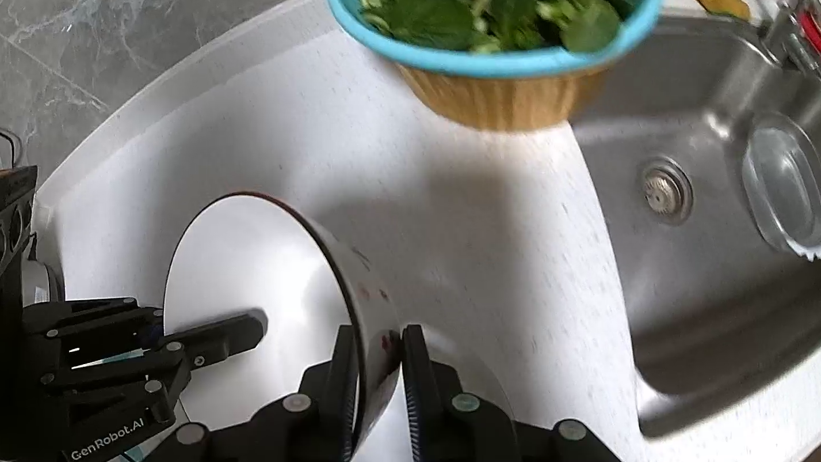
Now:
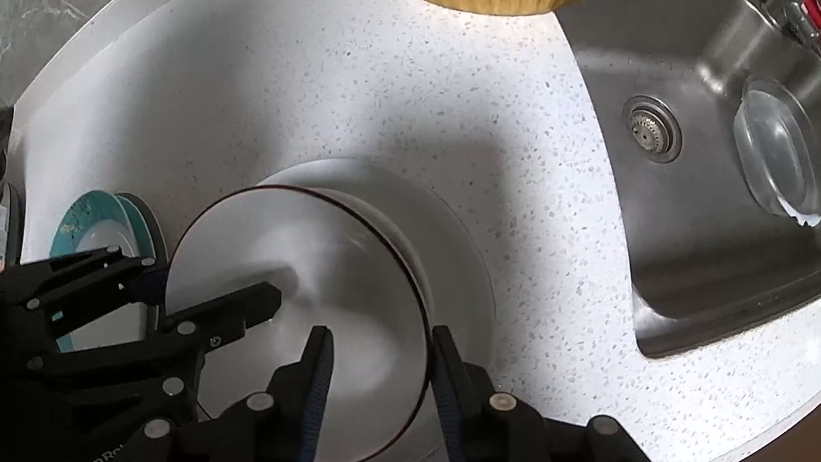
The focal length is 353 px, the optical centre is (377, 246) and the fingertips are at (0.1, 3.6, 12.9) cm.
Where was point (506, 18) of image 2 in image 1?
[525, 135]
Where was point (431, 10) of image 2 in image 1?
[452, 129]
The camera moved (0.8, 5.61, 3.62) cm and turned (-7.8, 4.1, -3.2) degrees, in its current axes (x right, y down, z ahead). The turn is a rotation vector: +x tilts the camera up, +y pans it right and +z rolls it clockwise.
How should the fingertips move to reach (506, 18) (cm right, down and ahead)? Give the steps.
Same point in image 1: (525, 135)
Lens distortion: too large to triangulate
Depth ~ 21.7 cm
Right of the camera ~ 9.9 cm
Down from the camera ~ -17.5 cm
Offset = (right, down, depth) - fingertips = (9.9, -17.5, 21.7) - (0.1, 3.6, 12.9) = (9.8, -21.1, 8.8) cm
Between the fingers? no
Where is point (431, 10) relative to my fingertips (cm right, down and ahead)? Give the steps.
Same point in image 1: (452, 129)
Lens distortion: too large to triangulate
Depth ~ 23.4 cm
Right of the camera ~ 4.3 cm
Down from the camera ~ -18.8 cm
Offset = (right, down, depth) - fingertips = (4.3, -18.8, 23.4) - (0.1, 3.6, 12.9) = (4.2, -22.4, 10.5) cm
Between the fingers? no
